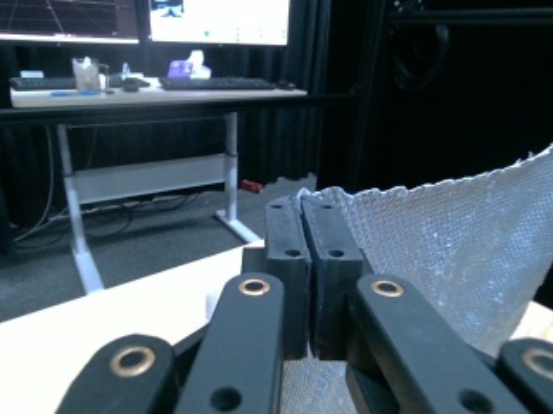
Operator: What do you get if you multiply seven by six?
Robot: Forty-two.
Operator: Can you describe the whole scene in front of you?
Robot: My dark gripper fingers are closed together in the foreground, with a light grey textured cloth at them, above a pale tabletop. Behind that is a desk with light grey legs holding keyboards, a clear cup and other small items, with two lit screens above it. Dark curtains hang at the back and the floor is dark grey.
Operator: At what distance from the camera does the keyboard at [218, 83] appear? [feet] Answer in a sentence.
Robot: The camera sees the keyboard at [218, 83] at a depth of 4.7 feet.
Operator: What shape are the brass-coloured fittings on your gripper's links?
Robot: They are round, like rings.
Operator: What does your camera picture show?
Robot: It shows my closed gripper at a grey textured cloth over a pale table, with a desk and lit screens in the background.
